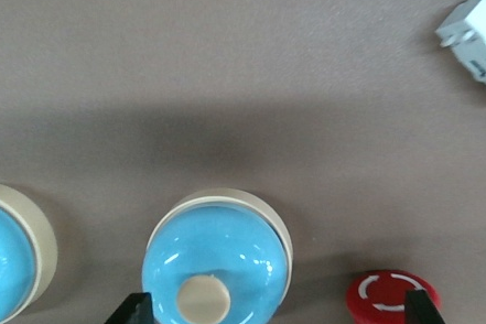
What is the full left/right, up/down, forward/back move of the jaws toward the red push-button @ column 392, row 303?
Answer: Right by 4.6 cm, down by 0.5 cm, forward by 0.6 cm.
